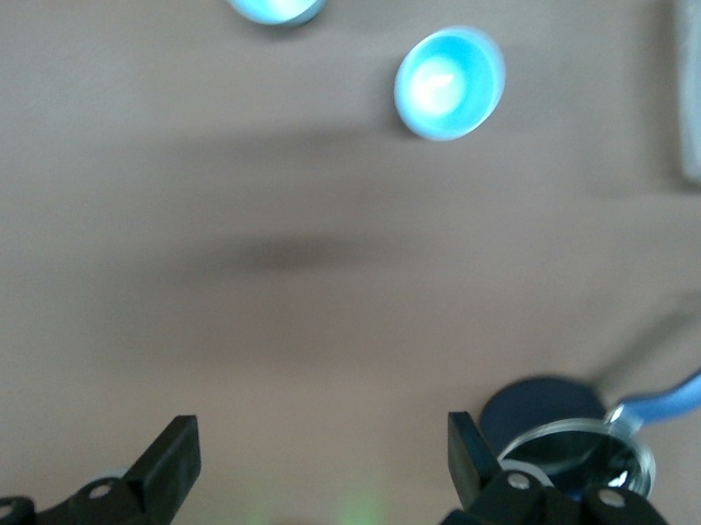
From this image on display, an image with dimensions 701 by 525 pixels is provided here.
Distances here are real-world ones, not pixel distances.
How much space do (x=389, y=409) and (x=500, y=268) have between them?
0.748ft

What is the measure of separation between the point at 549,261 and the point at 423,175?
0.167m

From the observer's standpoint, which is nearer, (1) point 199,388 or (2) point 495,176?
(2) point 495,176

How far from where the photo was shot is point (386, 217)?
0.451 meters

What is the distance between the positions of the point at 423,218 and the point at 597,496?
367 mm

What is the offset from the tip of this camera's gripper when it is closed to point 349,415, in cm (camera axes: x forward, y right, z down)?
(38.4, 0.6, 13.6)

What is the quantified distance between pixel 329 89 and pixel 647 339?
1.465 ft

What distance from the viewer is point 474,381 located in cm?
51.6

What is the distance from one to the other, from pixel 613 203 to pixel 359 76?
11.26 inches

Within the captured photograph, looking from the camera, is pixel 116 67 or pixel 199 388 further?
pixel 199 388

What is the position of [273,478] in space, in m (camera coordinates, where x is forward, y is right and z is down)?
(0.598, -0.114, 0.305)

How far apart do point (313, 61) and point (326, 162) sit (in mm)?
95

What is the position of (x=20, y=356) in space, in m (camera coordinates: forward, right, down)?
(0.552, -0.438, 0.121)

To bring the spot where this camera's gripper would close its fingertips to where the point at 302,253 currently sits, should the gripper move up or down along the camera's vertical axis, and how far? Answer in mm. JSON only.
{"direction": "up", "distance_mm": 72}

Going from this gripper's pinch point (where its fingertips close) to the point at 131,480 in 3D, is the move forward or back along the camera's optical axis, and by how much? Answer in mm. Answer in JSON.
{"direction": "back", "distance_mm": 51}

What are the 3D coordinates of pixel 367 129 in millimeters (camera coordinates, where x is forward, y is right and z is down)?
(420, 14, -134)

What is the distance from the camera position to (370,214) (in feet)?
1.479

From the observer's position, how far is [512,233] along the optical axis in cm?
44.7

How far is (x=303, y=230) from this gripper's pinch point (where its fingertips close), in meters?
0.317

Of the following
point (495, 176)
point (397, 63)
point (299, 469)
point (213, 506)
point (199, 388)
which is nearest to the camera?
point (397, 63)

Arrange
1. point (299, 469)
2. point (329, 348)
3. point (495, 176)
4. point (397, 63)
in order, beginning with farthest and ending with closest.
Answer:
point (299, 469), point (329, 348), point (495, 176), point (397, 63)

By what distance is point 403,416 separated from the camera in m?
0.542

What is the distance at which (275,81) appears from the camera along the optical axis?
410 mm

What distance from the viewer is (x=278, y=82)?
41.0cm

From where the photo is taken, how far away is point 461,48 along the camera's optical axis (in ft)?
1.179

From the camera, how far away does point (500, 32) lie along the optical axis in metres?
0.382
